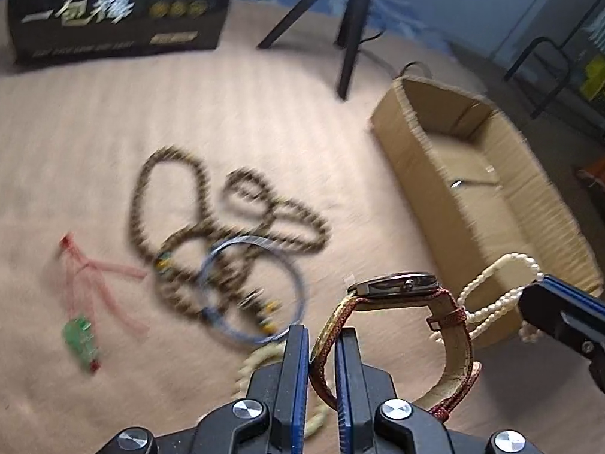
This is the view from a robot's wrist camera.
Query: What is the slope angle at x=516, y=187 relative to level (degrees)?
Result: 81
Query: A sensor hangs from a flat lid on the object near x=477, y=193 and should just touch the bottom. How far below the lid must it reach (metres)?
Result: 0.058
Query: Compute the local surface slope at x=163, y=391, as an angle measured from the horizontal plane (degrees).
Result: 0
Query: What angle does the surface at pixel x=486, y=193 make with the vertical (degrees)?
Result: 86
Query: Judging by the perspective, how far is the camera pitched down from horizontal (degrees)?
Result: 51
